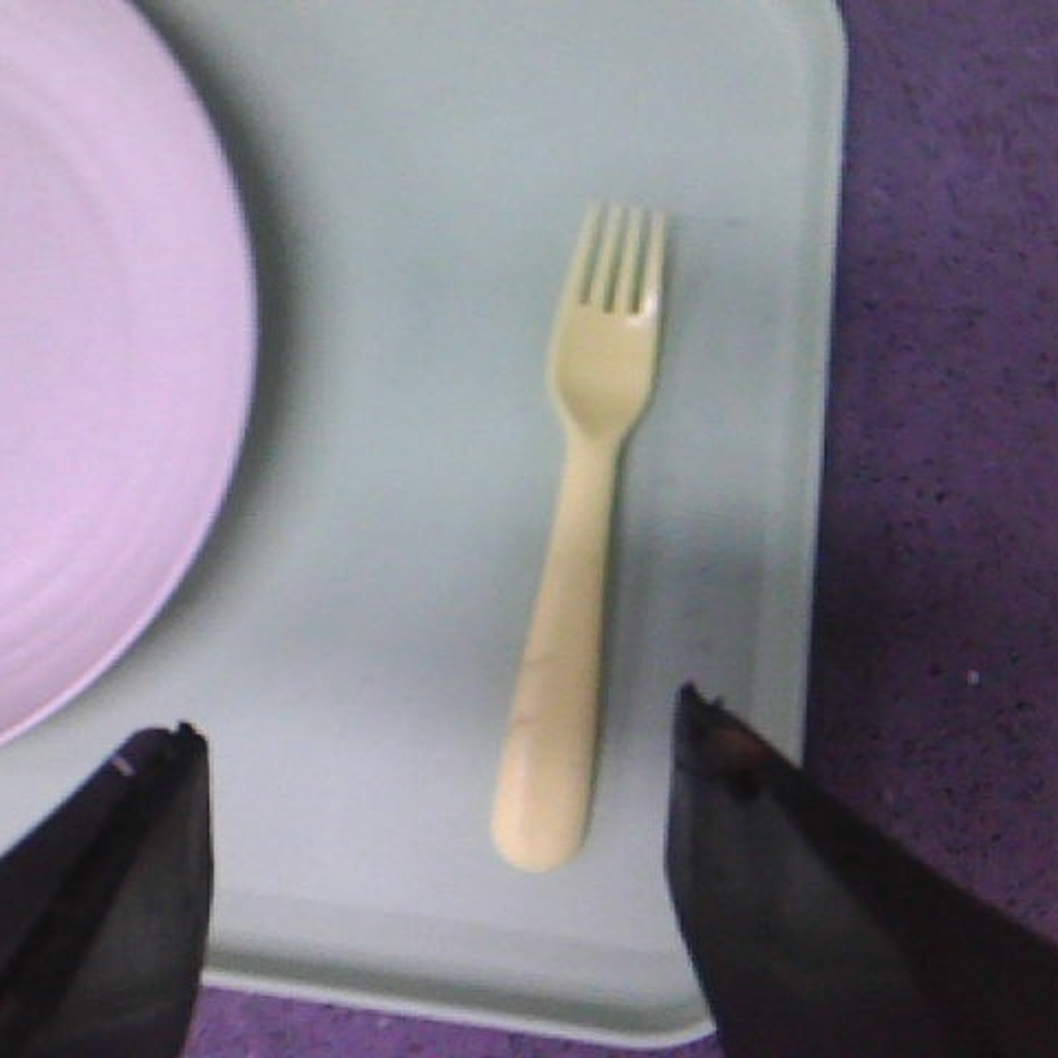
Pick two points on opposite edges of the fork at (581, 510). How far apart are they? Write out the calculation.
Actual size ≈ 16.9 cm
Edges: (530, 871), (625, 208)
Size in the image = sqrt((625 - 530)^2 + (871 - 208)^2) = 670 px
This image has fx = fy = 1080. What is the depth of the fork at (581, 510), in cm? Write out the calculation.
Depth = focal length * actual size / size in the image = 1080 * 16.9 / 670 = 27.2 cm
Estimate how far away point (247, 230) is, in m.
0.29
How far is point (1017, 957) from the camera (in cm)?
7.0
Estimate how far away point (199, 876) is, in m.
0.11
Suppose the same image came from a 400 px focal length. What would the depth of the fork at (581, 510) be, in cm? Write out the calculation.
Depth = focal length * actual size / size in the image = 400 * 16.9 / 670 = 10.1 cm
